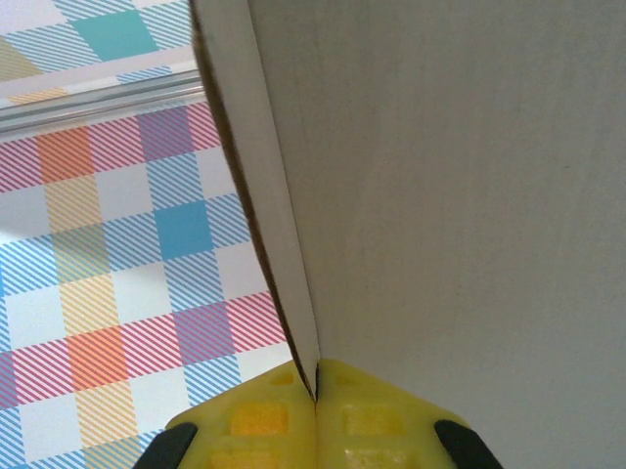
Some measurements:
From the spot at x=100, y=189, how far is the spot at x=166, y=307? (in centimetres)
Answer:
My estimate is 23.4 cm.
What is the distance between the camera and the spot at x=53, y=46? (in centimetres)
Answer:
Estimated at 53.1 cm.
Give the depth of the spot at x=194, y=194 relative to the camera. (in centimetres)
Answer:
65.5 cm.
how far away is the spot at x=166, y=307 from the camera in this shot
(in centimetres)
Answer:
That's 62.9 cm.
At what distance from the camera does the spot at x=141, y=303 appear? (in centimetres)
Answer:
Maybe 62.8 cm.
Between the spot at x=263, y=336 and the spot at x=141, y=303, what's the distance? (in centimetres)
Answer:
Best guess: 20.8 cm.
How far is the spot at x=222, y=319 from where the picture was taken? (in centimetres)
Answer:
62.8 cm, roughly.
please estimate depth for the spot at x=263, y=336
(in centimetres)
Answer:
Roughly 62.6 cm.
